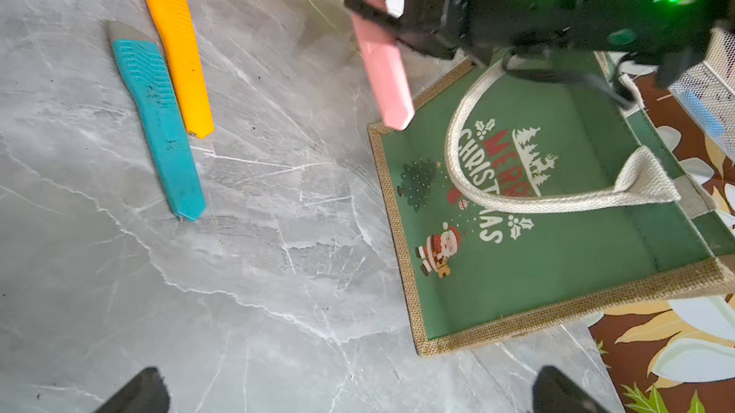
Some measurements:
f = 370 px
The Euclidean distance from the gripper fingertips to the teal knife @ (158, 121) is 246 mm.
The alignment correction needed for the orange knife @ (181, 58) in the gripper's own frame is 139 mm to the left and 32 mm up.
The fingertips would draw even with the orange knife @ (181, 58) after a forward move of 261 mm.
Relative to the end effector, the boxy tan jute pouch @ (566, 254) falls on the right.
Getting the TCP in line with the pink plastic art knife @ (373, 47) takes 19 mm to the right and 48 mm up.
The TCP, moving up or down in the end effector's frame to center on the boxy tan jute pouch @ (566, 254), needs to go 88 mm down.
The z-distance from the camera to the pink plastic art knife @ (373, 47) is 263 mm.
